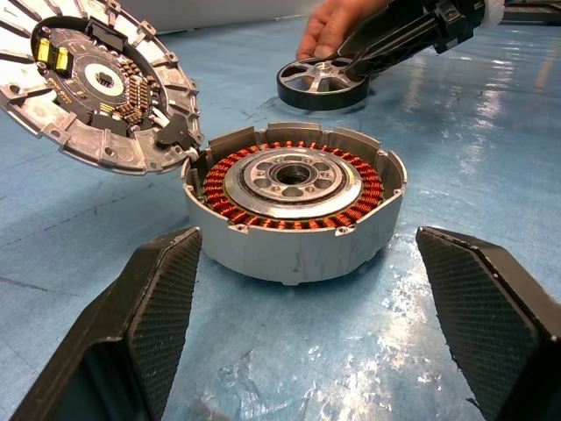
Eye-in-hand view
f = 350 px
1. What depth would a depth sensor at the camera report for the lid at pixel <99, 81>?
0.137 meters
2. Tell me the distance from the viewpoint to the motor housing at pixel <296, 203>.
0.136 meters
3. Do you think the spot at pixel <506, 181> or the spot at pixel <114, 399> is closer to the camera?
the spot at pixel <114, 399>
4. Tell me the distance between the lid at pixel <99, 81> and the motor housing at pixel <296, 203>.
0.093 meters
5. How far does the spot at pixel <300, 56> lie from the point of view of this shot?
0.332 meters
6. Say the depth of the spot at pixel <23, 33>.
0.114 meters
